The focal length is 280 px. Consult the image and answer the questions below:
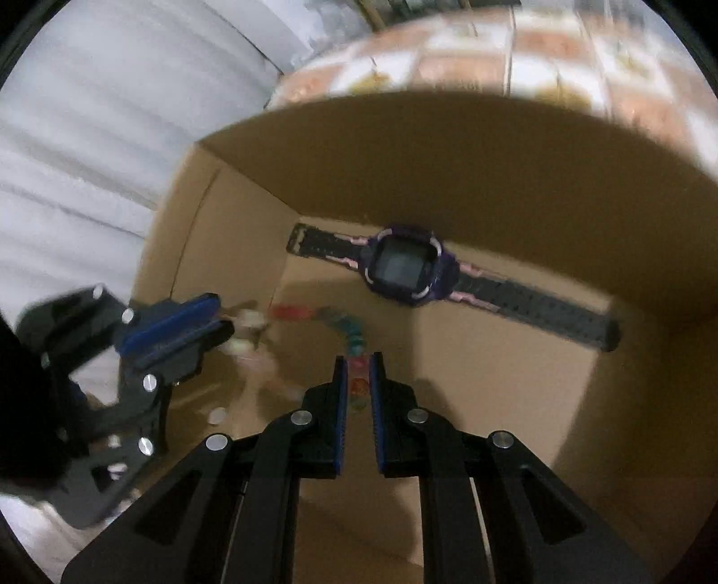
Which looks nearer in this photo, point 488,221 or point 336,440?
point 336,440

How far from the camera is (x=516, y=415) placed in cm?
11.6

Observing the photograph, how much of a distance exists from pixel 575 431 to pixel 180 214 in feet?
0.828

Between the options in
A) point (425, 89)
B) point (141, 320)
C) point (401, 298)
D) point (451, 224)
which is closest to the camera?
point (425, 89)

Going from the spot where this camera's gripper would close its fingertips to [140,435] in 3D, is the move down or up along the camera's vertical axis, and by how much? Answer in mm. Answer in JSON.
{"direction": "down", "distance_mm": 18}

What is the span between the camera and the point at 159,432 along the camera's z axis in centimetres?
8.0

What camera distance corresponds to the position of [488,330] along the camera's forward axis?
0.434 feet

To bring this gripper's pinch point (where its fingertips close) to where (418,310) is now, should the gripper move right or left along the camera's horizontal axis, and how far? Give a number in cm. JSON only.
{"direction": "right", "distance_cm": 3.5}

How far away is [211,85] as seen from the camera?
84.9 cm

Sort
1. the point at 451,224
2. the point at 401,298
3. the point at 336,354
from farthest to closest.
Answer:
1. the point at 336,354
2. the point at 401,298
3. the point at 451,224

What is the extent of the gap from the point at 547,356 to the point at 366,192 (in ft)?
0.417

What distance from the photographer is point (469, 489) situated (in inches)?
1.85

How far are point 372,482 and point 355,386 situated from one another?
7.3cm

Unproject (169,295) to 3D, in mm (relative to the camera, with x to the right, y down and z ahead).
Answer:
(-115, -1, 143)

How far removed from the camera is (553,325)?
0.376 feet

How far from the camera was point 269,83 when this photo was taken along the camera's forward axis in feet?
3.589

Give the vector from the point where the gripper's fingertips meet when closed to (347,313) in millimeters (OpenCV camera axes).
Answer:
(-6, -27, 45)

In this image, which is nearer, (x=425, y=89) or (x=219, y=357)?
(x=425, y=89)

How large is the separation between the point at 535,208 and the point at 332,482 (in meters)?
0.193

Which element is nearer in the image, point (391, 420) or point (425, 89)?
point (425, 89)

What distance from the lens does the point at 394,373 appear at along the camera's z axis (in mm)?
153

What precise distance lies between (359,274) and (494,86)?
0.636 ft

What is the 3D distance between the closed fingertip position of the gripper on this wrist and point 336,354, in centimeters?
4.6

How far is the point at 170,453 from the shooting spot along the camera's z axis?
148 millimetres

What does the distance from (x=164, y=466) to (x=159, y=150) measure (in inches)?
47.38

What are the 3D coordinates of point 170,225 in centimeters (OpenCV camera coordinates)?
(-10.9, -4.2, 13.2)

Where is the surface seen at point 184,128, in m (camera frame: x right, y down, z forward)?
(-0.739, -0.729, 0.852)
